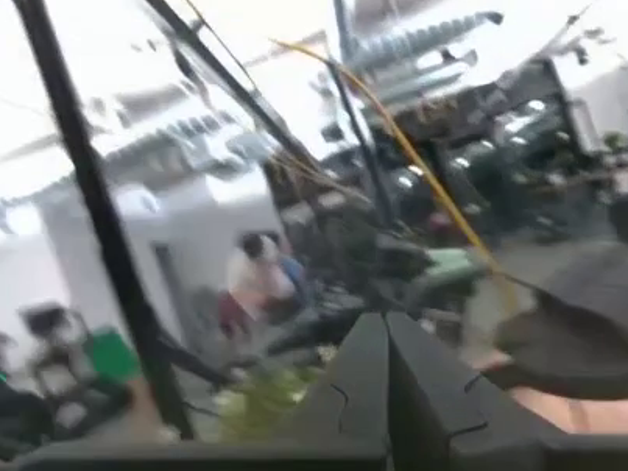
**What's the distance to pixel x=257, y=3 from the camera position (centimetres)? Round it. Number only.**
433

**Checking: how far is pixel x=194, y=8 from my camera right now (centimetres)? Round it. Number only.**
414

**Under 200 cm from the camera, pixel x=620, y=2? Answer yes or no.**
No

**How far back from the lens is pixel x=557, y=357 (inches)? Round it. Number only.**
13

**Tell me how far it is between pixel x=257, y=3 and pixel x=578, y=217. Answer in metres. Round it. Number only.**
3.93

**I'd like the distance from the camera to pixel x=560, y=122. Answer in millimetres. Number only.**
5228

